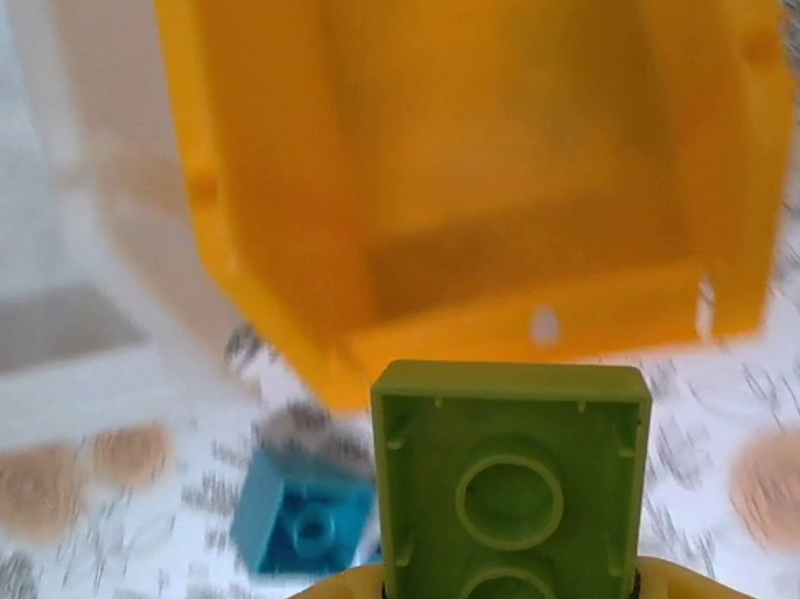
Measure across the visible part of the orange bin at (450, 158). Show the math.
Real size ≈ 12.1 cm
Edges: (188, 184), (781, 184)
Size in pixels = 781 - 188 = 593 px
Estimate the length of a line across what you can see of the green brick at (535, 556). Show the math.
Real size ≈ 3.1 cm
Edges: (386, 556), (634, 556)
Size in pixels = 634 - 386 = 248 px
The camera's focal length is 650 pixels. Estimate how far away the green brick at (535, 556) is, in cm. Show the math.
Depth = focal length × real size / size in pixels = 650 × 3.1 / 248 = 8.1 cm
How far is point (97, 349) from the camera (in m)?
0.221
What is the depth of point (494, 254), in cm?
20.1
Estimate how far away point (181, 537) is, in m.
0.221
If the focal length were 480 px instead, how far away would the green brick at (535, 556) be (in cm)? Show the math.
Depth = focal length × real size / size in pixels = 480 × 3.1 / 248 = 6.0 cm
